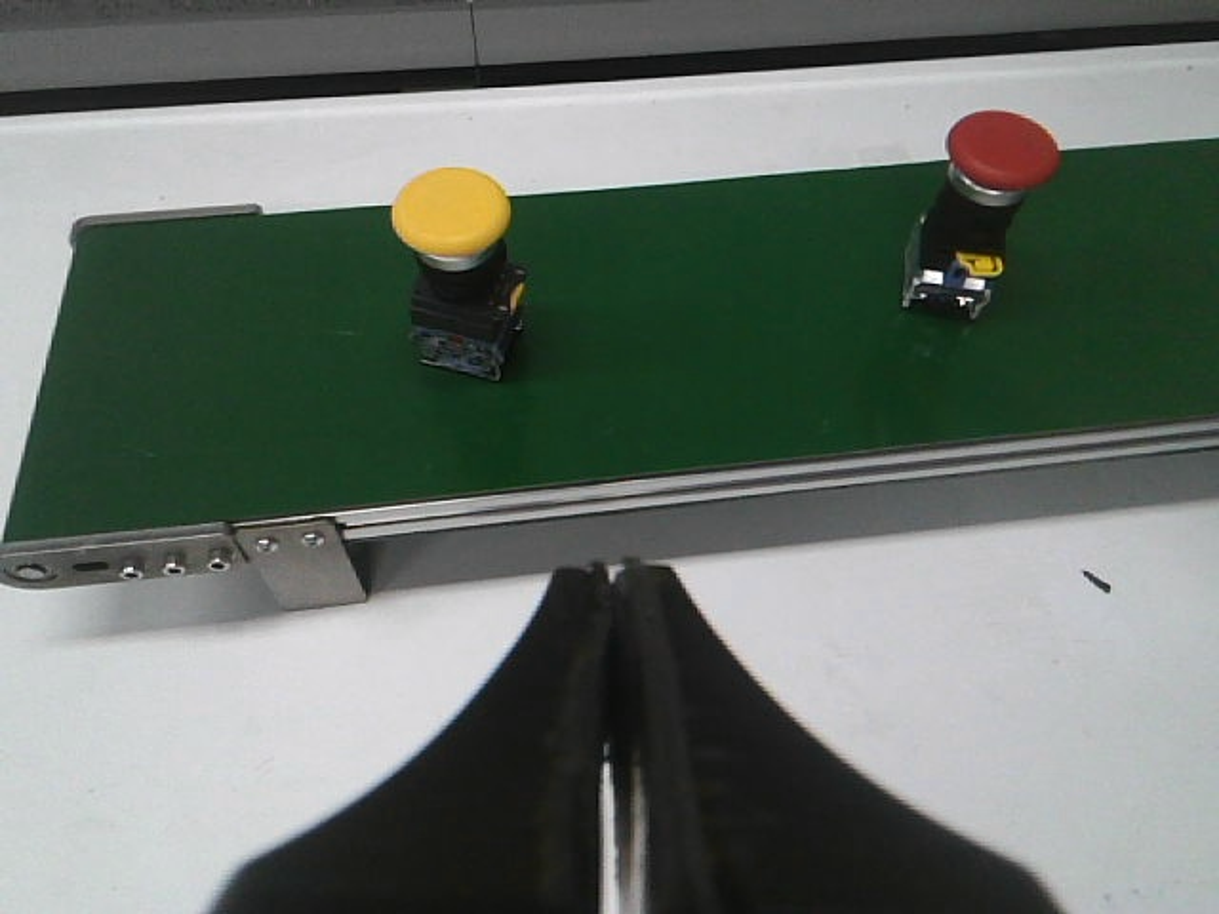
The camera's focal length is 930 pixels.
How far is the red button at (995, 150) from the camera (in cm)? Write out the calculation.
Physical size ≈ 3.7 cm
Endpoints: (947, 150), (1058, 150)
Apparent size = 1058 - 947 = 111 px
Distance from the camera = focal length × physical size / apparent size = 930 × 3.7 / 111 = 31.0 cm
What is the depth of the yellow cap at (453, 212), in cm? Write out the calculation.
Physical size ≈ 3.7 cm
Endpoints: (393, 212), (509, 212)
Apparent size = 509 - 393 = 116 px
Distance from the camera = focal length × physical size / apparent size = 930 × 3.7 / 116 = 29.7 cm
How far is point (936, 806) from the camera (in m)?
0.340
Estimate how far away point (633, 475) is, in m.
0.332
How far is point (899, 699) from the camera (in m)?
0.361
